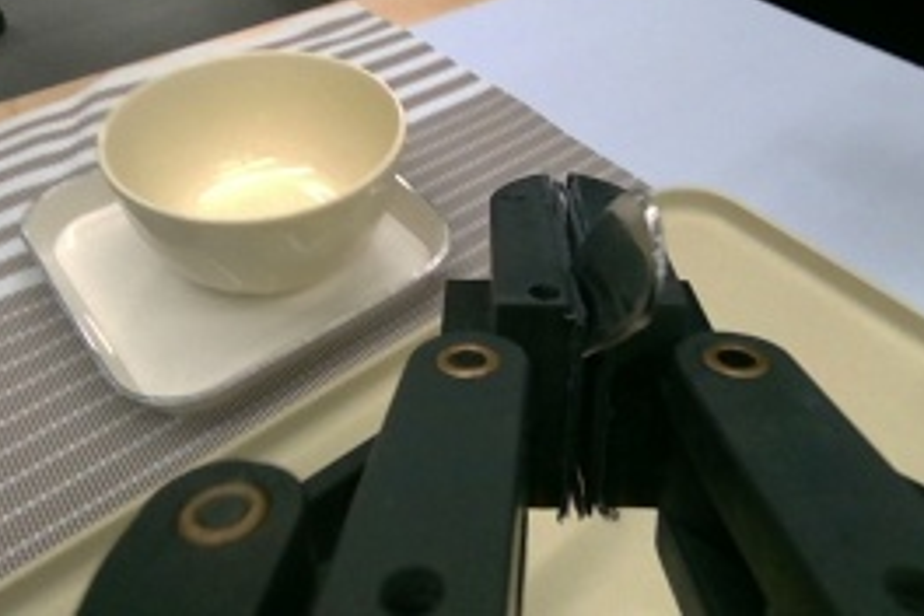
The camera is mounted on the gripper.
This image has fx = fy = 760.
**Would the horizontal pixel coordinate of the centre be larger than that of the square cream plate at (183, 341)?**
yes

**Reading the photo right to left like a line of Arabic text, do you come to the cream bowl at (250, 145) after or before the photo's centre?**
after

